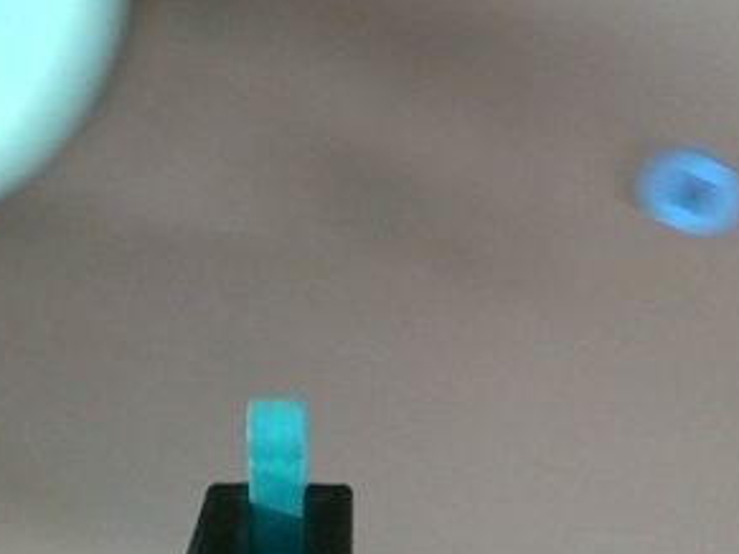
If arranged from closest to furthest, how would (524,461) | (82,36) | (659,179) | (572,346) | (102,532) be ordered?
1. (82,36)
2. (659,179)
3. (572,346)
4. (524,461)
5. (102,532)

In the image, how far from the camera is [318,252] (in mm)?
313

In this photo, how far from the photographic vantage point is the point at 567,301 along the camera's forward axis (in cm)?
31.8

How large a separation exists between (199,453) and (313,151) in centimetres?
12.3

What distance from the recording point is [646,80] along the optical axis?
28.1 cm

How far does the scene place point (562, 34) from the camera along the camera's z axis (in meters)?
0.275

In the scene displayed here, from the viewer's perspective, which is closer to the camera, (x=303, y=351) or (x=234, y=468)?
(x=303, y=351)

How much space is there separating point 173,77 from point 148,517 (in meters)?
0.170

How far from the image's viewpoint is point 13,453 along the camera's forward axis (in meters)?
0.357

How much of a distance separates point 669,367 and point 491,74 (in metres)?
0.118

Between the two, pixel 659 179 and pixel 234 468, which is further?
pixel 234 468

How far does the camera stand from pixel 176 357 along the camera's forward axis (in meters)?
0.334

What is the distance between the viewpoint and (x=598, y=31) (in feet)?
0.901

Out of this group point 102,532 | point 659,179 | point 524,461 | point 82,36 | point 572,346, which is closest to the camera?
point 82,36

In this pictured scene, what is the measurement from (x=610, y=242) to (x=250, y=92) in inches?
4.73

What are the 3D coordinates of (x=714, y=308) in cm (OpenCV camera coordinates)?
(10.9, 0.9, 31.8)

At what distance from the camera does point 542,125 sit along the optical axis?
28.9 centimetres

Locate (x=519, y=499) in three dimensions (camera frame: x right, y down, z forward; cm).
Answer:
(5.3, 7.7, 35.9)

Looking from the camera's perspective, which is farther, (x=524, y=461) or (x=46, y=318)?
(x=524, y=461)

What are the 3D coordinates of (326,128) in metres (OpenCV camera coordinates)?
(-0.013, -0.045, 0.291)

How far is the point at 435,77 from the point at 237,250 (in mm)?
84

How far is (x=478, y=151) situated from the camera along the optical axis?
0.294 m

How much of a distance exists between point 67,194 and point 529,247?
0.477 feet
